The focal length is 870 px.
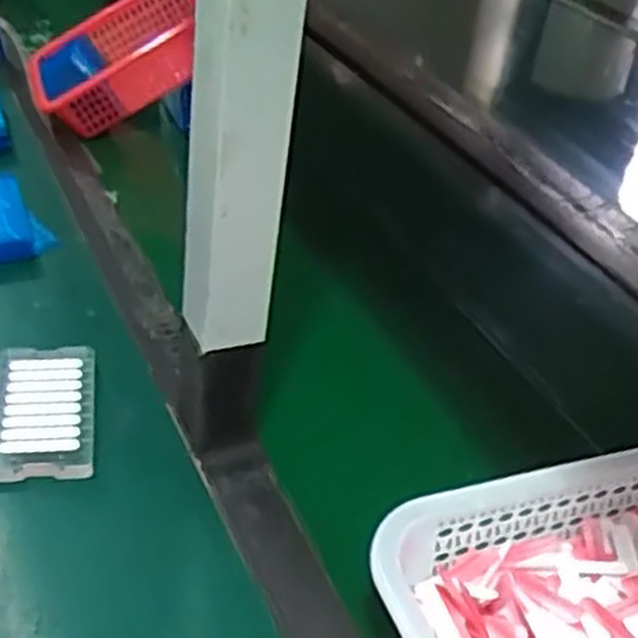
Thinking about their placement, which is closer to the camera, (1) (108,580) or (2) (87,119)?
(1) (108,580)

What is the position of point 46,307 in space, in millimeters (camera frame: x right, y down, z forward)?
(-223, -9, 693)

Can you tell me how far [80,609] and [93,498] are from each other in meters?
0.08

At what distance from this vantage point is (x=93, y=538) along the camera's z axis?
50.9cm

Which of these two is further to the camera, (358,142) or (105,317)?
(358,142)

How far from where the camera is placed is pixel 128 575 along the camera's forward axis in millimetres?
489

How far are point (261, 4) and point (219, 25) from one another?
0.03 m

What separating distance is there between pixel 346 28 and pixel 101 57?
0.44 m

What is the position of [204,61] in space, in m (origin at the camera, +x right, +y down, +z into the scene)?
(-0.057, -0.125, 0.432)

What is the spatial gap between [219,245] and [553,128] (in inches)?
61.50

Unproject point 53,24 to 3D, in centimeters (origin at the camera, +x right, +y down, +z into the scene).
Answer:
(-36.5, -40.1, 119.2)

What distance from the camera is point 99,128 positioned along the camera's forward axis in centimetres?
94.3

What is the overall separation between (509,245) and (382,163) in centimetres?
15.0

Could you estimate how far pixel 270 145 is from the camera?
1.509 feet

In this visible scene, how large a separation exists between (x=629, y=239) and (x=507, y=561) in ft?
1.65

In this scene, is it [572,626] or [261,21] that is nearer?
[261,21]

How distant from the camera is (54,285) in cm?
71.4

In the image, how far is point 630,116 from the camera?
1888mm

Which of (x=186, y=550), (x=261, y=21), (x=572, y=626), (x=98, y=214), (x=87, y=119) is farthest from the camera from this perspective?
(x=87, y=119)

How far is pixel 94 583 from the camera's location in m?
0.48

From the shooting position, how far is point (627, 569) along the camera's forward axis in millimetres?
483

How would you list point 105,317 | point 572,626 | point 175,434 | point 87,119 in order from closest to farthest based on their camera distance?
point 572,626
point 175,434
point 105,317
point 87,119

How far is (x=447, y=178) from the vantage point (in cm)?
90.2
